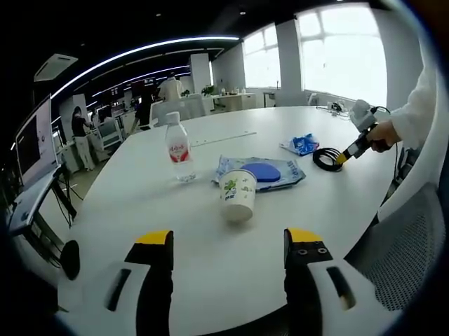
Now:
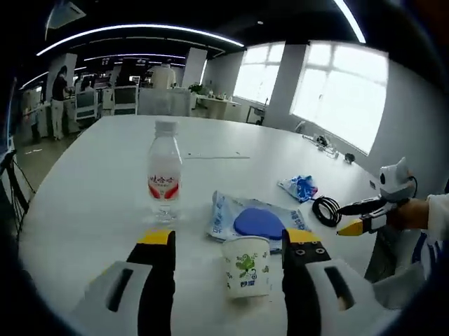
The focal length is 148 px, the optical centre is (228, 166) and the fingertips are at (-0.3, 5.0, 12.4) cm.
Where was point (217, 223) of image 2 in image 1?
[220, 174]
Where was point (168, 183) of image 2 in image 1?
[181, 149]
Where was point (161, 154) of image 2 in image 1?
[173, 136]
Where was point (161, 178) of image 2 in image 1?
[175, 147]
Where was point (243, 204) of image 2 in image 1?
[244, 161]
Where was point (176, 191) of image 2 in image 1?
[187, 155]
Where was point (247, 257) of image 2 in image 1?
[231, 181]
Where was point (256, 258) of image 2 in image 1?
[237, 181]
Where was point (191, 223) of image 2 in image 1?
[203, 180]
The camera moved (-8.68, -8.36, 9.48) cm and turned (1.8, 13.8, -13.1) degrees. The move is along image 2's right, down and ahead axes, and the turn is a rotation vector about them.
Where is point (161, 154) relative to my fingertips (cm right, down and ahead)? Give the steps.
In image 1: (173, 136)
Lens distortion: too large to triangulate
Depth by eye ≈ 17.6 cm
Right of the camera ≈ -8.7 cm
Down from the camera ≈ -1.6 cm
From the fingertips = (right, down, depth) − fingertips = (-8.7, -1.6, 17.6) − (-0.3, 5.0, 12.4) = (-8.4, -6.6, 5.2) cm
Is that point where the fingertips would close? no
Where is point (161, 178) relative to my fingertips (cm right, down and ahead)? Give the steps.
In image 1: (175, 147)
Lens distortion: too large to triangulate
Depth by eye ≈ 18.3 cm
Right of the camera ≈ -9.0 cm
Down from the camera ≈ 1.6 cm
From the fingertips = (right, down, depth) − fingertips = (-9.0, 1.6, 18.3) − (-0.3, 5.0, 12.4) = (-8.7, -3.4, 5.9) cm
Is that point where the fingertips would close? no
